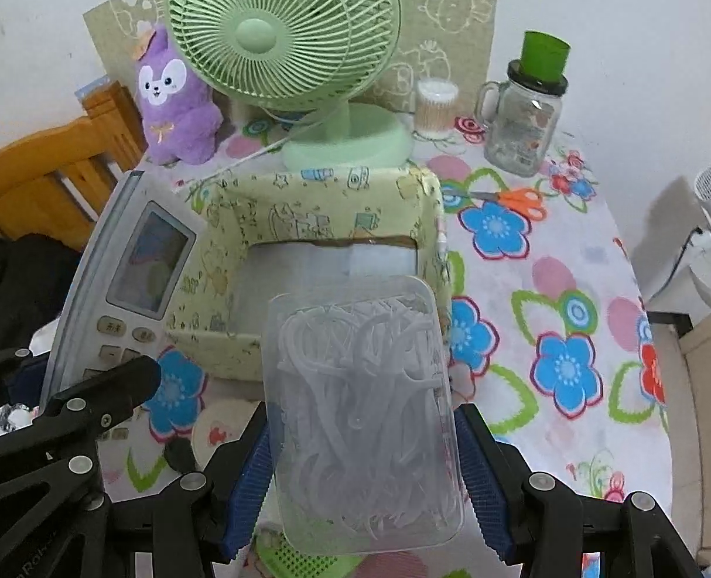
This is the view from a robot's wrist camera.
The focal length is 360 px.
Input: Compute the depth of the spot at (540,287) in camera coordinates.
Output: The camera is 32.9 centimeters from the spot at (540,287).
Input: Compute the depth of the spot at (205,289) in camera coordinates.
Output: The camera is 27.3 centimeters from the spot at (205,289).
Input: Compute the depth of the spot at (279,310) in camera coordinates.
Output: The camera is 12.2 centimeters from the spot at (279,310).
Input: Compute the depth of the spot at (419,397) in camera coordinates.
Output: The camera is 10.3 centimeters from the spot at (419,397).
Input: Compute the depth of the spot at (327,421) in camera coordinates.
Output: The camera is 10.5 centimeters from the spot at (327,421).
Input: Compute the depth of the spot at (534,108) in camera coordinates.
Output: The camera is 32.9 centimeters from the spot at (534,108).
